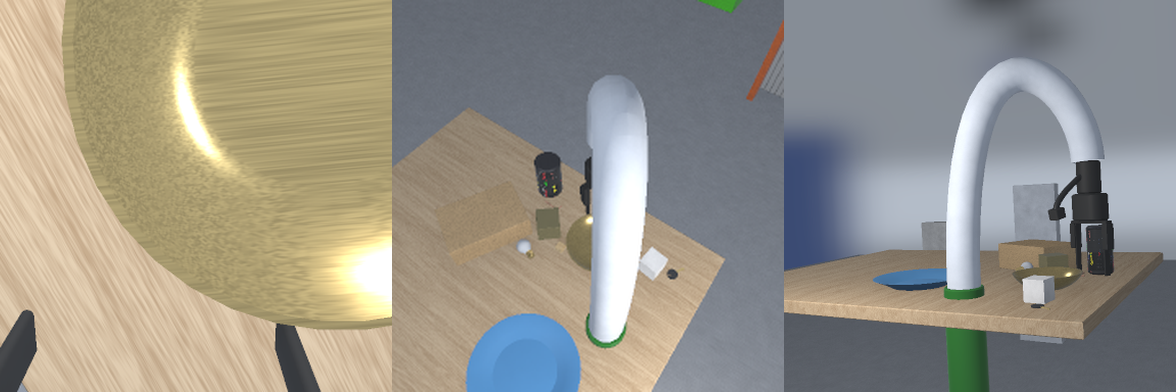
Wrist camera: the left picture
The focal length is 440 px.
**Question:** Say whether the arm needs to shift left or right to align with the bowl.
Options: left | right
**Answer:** right

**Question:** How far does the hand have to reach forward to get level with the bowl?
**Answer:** 0.8 in

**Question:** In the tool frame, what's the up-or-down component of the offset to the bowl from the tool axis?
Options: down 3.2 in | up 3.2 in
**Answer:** up 3.2 in

